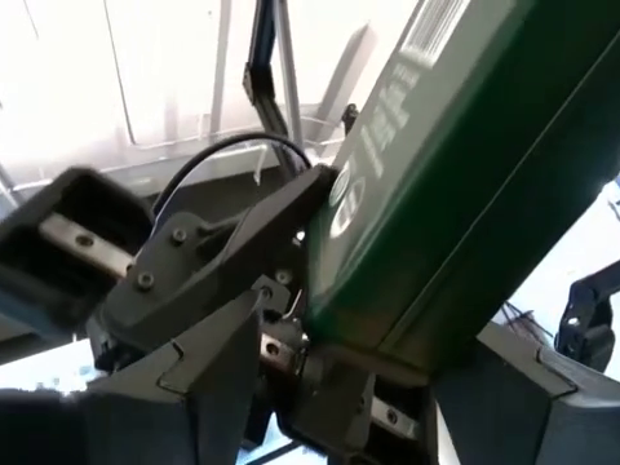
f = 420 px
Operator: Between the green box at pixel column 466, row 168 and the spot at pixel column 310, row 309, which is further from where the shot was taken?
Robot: the spot at pixel column 310, row 309
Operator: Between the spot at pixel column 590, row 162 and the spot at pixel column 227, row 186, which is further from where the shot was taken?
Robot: the spot at pixel column 227, row 186
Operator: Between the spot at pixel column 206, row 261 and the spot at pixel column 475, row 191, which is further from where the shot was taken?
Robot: the spot at pixel column 206, row 261
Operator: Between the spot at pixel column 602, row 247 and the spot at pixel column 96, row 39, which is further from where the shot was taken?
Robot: the spot at pixel column 602, row 247
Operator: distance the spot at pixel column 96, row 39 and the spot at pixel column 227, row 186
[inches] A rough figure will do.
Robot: around 65 inches
